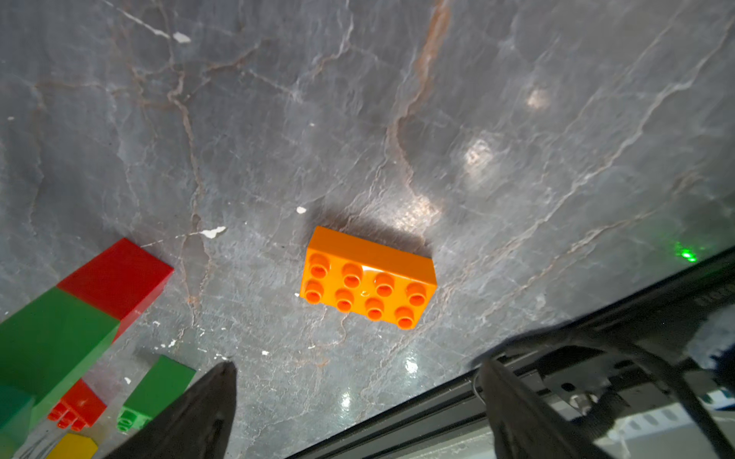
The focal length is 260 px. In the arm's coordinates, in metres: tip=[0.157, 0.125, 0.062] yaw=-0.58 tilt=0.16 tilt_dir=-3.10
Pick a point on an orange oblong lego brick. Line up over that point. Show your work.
Orange oblong lego brick: pixel (376, 281)
Spot straight below the gripper: (372, 292)
Error right in the image: about 0.002 m
Error up in the image: about 0.008 m
Image right, in the arm's axes = (cos(yaw), sin(yaw)) = (cos(-0.58), sin(-0.58)) = (0.836, -0.548)
Image up, in the arm's axes = (-sin(yaw), cos(yaw)) = (0.548, 0.836)
Move = error right * image right + error up * image up = 0.002 * (0.836, -0.548) + 0.008 * (0.548, 0.836) = (0.006, 0.006) m
Goal = tip + move = (0.157, 0.125) + (0.006, 0.006) = (0.163, 0.131) m
Length of the move = sqrt(0.006^2 + 0.006^2) = 0.008 m
Lined up to begin with (within 0.02 m)? 0.008 < 0.02, so yes
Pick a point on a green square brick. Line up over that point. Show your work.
Green square brick: pixel (167, 380)
Spot straight below the gripper: (372, 292)
Error right in the image: about -0.164 m
Error up in the image: about -0.115 m
Image right, in the arm's axes = (cos(yaw), sin(yaw)) = (cos(-0.58), sin(-0.58)) = (0.836, -0.548)
Image up, in the arm's axes = (-sin(yaw), cos(yaw)) = (0.548, 0.836)
Move = error right * image right + error up * image up = -0.164 * (0.836, -0.548) + (-0.115) * (0.548, 0.836) = (-0.200, -0.006) m
Goal = tip + move = (0.157, 0.125) + (-0.200, -0.006) = (-0.043, 0.119) m
Length of the move = sqrt((-0.200)^2 + (-0.006)^2) = 0.200 m
Lined up to begin with (within 0.02 m)? 0.200 >= 0.02, so no
